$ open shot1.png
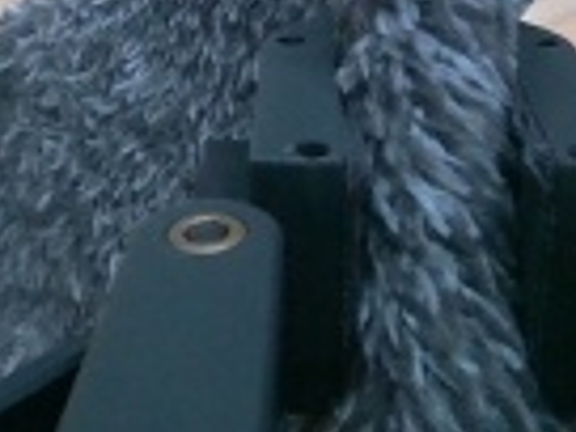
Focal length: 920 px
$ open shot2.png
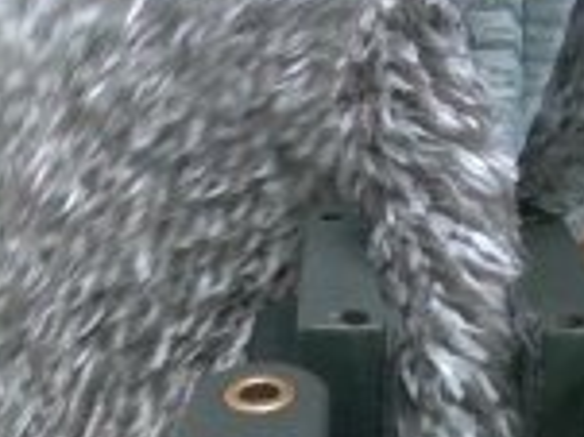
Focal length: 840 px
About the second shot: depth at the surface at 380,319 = 8.3 cm
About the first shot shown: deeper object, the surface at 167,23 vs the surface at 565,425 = The surface at 167,23
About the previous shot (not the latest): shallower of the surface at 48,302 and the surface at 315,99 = The surface at 315,99
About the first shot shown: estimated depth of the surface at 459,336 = 8.2 cm
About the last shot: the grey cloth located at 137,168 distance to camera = 12.8 cm
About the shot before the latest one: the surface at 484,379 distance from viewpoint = 8.1 cm
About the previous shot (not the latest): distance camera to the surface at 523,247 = 8.6 cm
